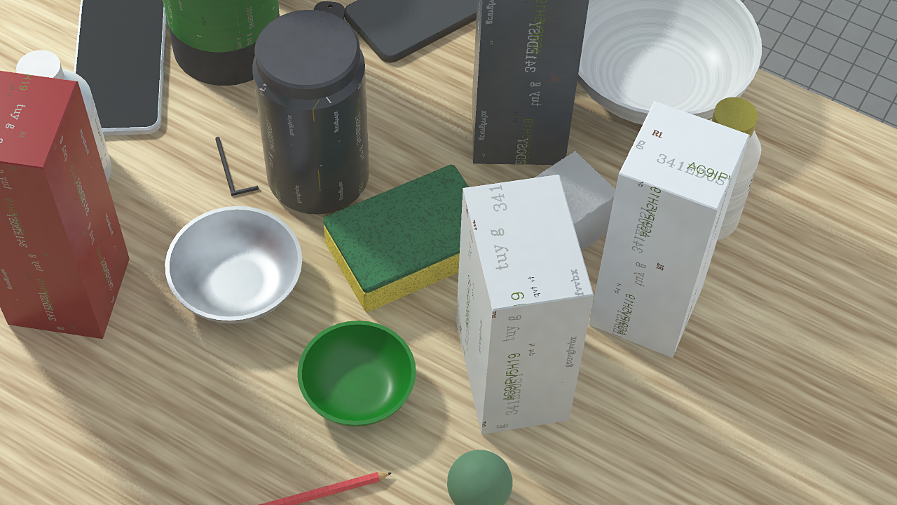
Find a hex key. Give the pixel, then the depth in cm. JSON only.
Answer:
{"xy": [228, 172], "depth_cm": 111.1}

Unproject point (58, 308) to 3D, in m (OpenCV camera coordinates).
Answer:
(-0.268, 0.039, 1.005)

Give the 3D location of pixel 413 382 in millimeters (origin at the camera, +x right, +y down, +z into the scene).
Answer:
(-23, 88, 991)

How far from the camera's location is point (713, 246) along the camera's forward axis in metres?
1.00

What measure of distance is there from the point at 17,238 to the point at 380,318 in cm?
25.8

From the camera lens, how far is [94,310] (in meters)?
1.00

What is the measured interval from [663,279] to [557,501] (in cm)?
16.3

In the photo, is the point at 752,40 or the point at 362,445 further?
the point at 752,40

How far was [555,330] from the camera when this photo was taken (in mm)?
895

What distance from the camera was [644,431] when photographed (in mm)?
1002

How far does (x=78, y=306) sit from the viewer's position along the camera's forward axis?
1.00 metres

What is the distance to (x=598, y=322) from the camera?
1039 millimetres

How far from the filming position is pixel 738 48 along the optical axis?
1.16 m

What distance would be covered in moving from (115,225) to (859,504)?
0.54 metres

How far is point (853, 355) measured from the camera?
3.407 ft

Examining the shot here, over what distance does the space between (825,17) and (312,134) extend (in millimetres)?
1262

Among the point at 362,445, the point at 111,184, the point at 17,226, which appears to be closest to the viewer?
the point at 17,226

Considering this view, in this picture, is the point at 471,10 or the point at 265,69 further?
the point at 471,10
